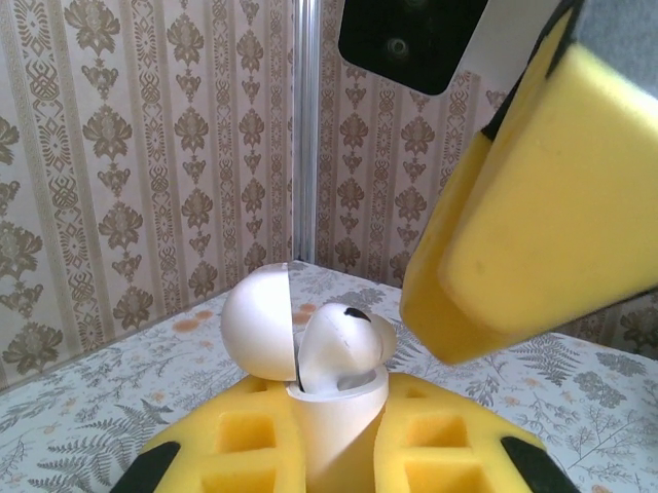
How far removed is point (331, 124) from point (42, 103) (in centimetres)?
52.5

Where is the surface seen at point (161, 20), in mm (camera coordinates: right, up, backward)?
(-252, 335, -585)

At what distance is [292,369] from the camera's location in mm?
72

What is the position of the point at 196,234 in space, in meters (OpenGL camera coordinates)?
(-0.244, 0.022, -0.720)

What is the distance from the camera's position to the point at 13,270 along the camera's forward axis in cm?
49.3

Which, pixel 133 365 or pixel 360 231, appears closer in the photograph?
pixel 133 365

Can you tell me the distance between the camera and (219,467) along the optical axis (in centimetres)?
5.6

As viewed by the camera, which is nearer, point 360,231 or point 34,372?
point 34,372

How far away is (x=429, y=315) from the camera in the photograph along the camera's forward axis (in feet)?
0.248

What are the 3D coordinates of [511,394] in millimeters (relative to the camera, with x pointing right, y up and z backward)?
(227, -188, -505)

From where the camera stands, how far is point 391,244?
86.0 centimetres

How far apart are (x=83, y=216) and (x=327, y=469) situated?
0.594 metres

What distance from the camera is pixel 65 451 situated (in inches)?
15.73

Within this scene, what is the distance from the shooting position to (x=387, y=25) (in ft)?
0.443

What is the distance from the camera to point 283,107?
0.840m

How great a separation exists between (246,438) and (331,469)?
0.017m

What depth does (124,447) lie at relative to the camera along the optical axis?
40.8cm

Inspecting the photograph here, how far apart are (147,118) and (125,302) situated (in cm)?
28.6

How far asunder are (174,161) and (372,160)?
38.8 centimetres

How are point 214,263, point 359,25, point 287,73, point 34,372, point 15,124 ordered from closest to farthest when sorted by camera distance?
point 359,25
point 15,124
point 34,372
point 214,263
point 287,73

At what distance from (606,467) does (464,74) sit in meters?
0.603

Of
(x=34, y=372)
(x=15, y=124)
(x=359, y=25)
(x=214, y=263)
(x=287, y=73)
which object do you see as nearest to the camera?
(x=359, y=25)
